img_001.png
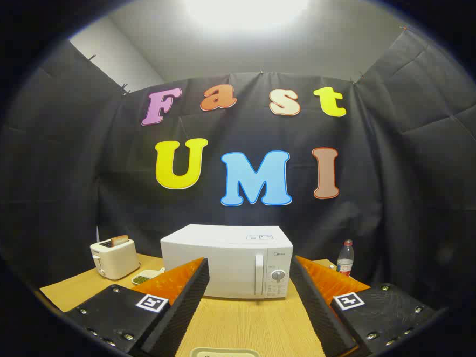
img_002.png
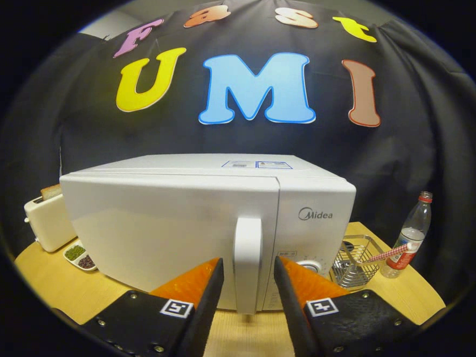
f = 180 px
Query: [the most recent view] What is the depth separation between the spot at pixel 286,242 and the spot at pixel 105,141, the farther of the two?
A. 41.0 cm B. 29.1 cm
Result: A
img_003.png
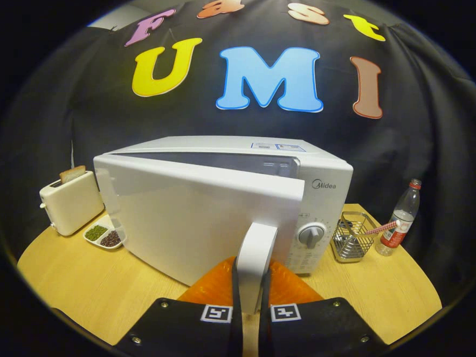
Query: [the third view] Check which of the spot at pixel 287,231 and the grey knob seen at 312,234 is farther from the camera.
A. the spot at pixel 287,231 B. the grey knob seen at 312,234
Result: B
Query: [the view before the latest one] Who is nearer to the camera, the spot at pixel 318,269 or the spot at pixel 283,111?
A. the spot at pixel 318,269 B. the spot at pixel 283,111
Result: A
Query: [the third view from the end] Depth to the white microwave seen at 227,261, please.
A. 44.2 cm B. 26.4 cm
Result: A
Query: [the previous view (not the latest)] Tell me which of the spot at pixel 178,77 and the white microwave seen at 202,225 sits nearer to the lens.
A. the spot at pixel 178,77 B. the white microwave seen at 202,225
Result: B
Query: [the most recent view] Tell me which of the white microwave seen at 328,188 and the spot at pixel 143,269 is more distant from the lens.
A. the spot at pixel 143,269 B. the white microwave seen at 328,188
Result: A
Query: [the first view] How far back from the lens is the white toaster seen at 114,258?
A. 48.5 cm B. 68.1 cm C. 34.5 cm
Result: A
